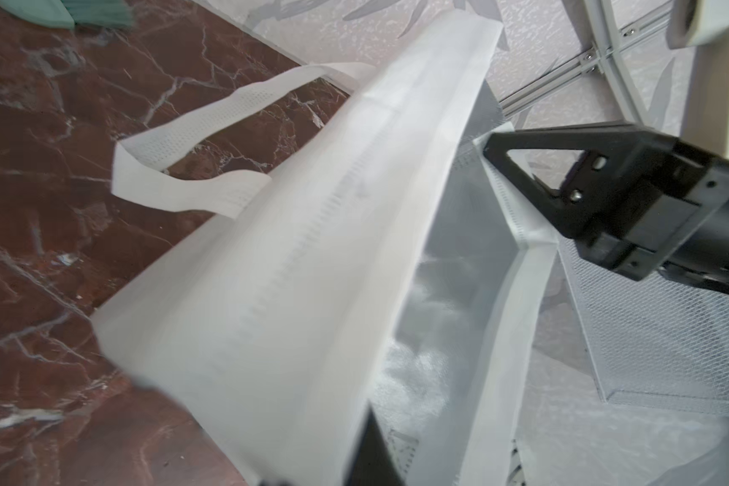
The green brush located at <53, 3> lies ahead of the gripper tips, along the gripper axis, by 29.0 cm.
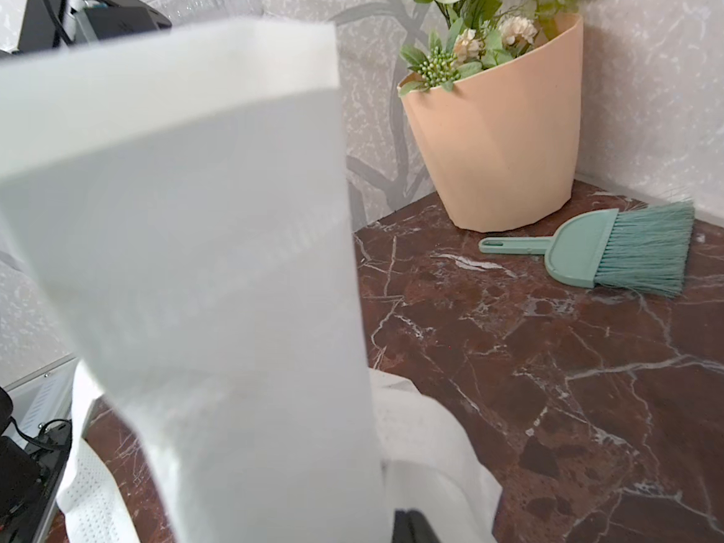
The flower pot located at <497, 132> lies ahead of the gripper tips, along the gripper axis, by 39.6 cm.
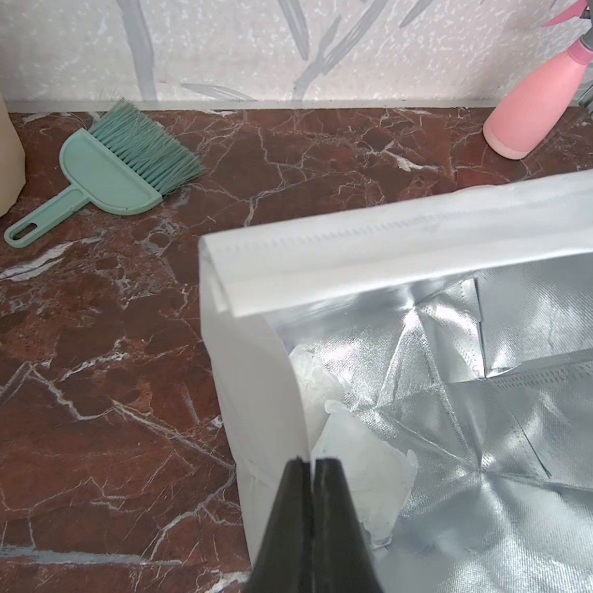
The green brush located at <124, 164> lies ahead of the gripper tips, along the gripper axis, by 33.6 cm.
